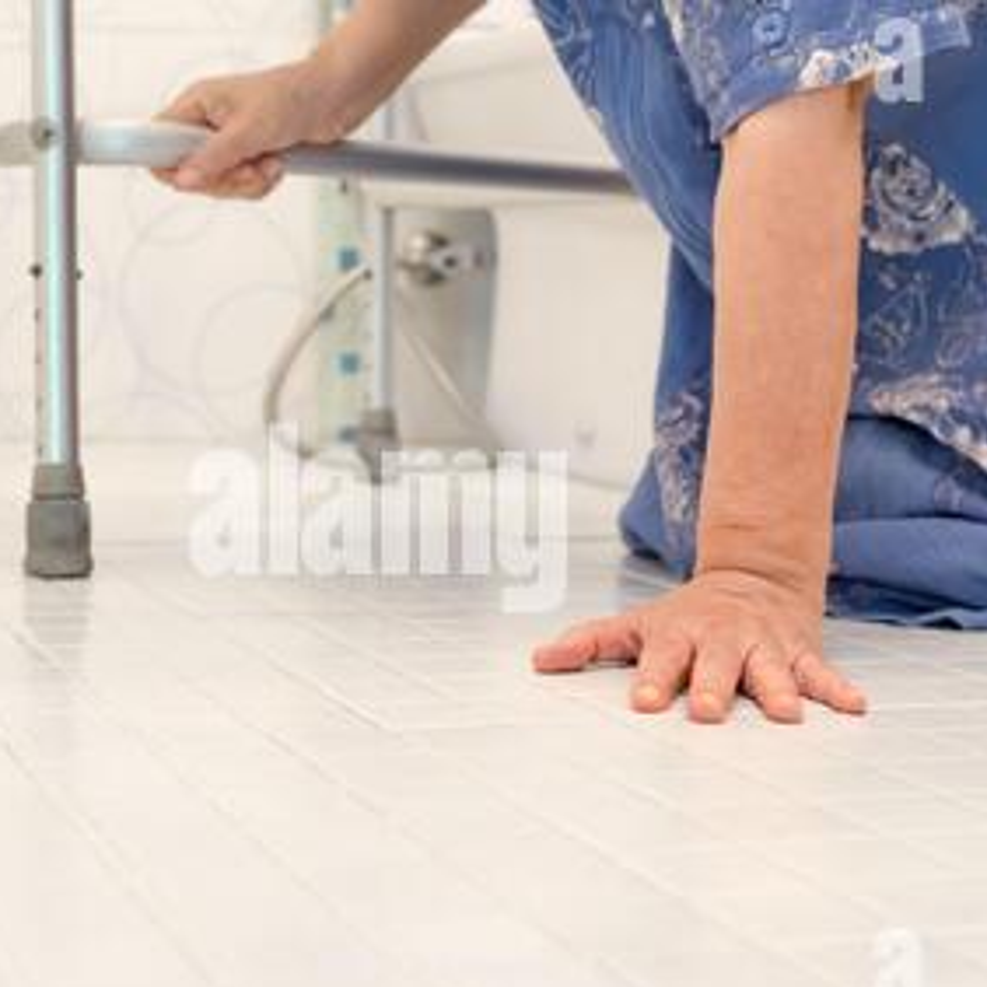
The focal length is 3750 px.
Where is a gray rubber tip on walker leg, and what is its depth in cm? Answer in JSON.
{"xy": [61, 526], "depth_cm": 177.2}
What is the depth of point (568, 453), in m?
2.513
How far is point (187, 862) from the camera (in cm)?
125.1
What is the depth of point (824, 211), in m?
1.536
